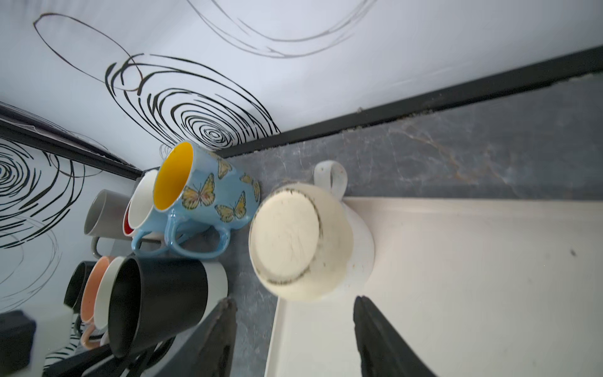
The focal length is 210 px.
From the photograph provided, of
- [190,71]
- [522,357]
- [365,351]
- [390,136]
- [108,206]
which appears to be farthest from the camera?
[108,206]

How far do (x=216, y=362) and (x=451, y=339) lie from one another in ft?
0.574

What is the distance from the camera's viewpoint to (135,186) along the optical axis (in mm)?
660

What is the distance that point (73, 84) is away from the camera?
1.195 feet

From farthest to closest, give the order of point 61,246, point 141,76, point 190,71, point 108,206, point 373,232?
point 61,246, point 108,206, point 141,76, point 190,71, point 373,232

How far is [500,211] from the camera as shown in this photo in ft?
0.531

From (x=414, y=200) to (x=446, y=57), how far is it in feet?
0.463

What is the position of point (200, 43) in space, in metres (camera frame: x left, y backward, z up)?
(0.112, -0.249, 0.160)

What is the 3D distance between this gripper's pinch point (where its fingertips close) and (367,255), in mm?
113

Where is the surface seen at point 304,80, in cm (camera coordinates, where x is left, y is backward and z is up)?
(-1.3, -26.9, 12.8)

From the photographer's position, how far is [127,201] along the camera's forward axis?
398 millimetres

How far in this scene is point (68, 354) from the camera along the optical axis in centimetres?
54.3

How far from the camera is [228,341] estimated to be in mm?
82

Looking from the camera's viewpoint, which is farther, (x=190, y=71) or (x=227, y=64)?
(x=190, y=71)

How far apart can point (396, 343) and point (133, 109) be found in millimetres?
515

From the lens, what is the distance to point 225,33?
233mm

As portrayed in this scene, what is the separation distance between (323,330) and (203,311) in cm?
14.3

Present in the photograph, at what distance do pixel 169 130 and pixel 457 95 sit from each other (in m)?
0.494

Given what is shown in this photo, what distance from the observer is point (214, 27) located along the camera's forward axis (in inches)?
8.98

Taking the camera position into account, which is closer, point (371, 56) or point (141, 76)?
point (371, 56)

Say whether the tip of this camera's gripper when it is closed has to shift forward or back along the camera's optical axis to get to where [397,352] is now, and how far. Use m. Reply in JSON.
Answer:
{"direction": "back", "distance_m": 0.033}

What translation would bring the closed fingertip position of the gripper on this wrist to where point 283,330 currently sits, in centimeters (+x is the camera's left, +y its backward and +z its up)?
(1.1, -13.8, -9.7)

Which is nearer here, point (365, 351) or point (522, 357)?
point (365, 351)

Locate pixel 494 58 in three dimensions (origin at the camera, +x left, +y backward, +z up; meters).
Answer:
(-0.192, -0.202, 0.116)

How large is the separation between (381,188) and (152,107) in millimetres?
412

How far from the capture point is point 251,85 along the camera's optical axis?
29.4 centimetres

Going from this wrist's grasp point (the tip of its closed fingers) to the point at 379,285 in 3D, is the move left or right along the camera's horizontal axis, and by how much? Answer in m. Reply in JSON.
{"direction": "right", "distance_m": 0.080}
